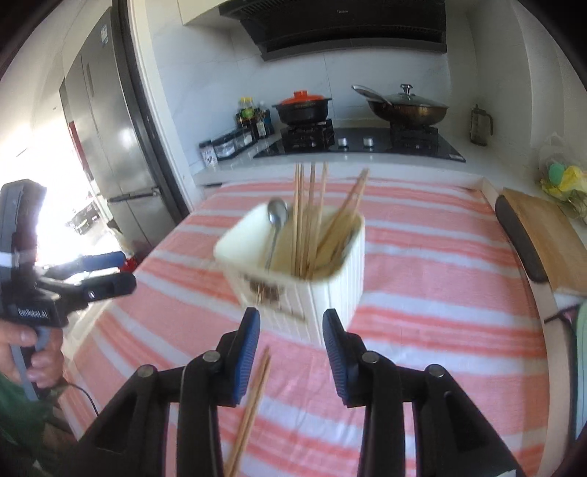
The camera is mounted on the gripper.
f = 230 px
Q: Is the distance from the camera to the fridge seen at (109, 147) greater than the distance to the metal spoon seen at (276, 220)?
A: Yes.
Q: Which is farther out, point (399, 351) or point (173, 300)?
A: Point (173, 300).
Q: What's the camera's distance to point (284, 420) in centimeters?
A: Approx. 20.6 centimetres.
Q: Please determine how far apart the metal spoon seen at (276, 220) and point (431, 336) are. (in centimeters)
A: Approx. 27.2 centimetres.
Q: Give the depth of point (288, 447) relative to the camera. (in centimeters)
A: Approx. 17.9 centimetres.
